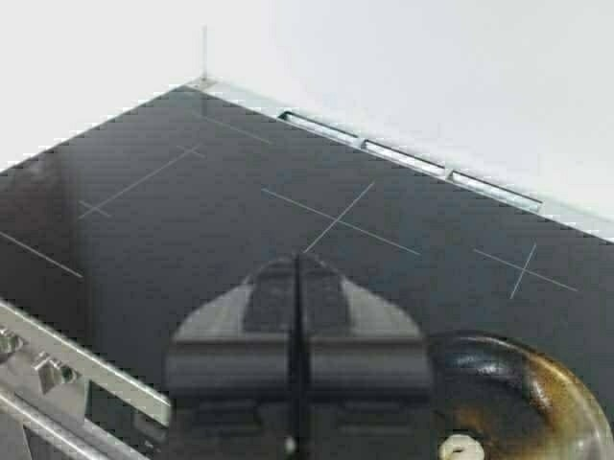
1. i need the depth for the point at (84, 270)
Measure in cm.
65.3 centimeters
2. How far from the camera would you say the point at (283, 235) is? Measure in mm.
743 millimeters
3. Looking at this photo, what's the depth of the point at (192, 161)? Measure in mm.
843 millimeters
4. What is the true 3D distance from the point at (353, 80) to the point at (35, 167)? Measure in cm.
45.4 centimeters
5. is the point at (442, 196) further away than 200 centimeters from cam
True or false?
false
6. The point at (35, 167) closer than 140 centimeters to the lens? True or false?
true
